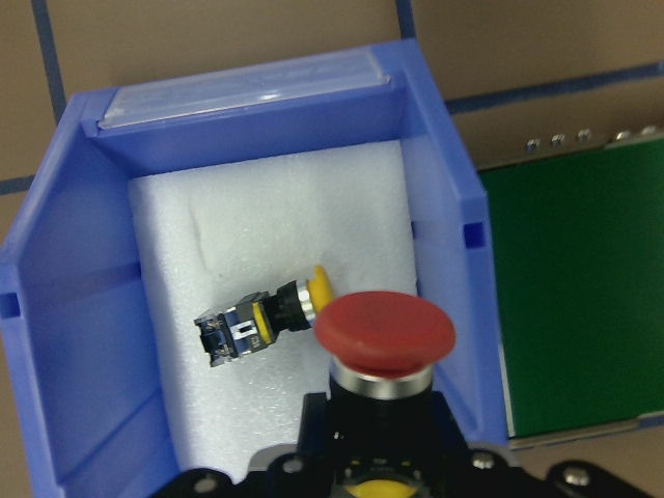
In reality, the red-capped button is 3.9 cm wide.
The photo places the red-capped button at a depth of 13.1 cm.
